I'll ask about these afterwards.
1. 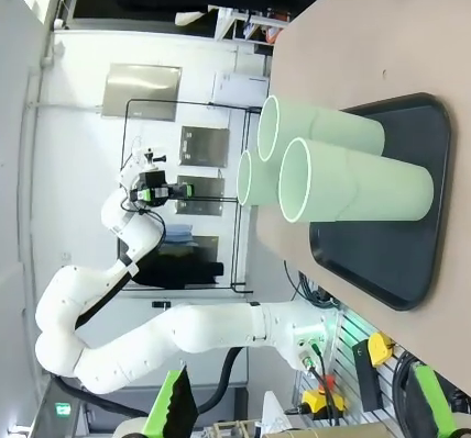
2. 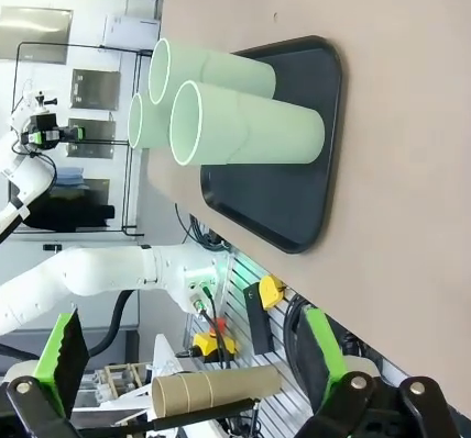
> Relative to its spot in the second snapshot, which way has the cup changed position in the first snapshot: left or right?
Right.
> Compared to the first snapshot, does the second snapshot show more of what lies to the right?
Yes.
